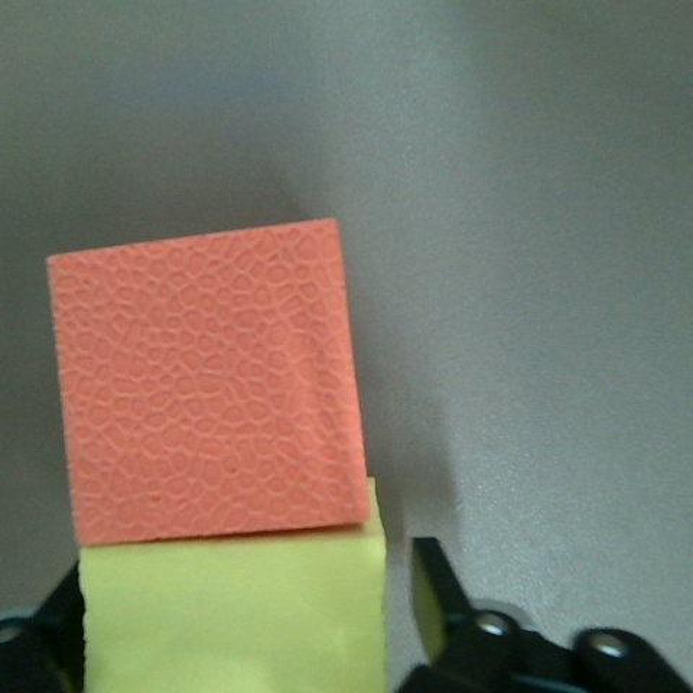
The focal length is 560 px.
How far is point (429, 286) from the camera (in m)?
0.167
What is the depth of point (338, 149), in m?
0.169
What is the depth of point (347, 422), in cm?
10.6
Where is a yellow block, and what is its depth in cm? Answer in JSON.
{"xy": [260, 612], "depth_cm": 10.7}
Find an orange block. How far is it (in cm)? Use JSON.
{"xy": [211, 419], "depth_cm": 10.7}
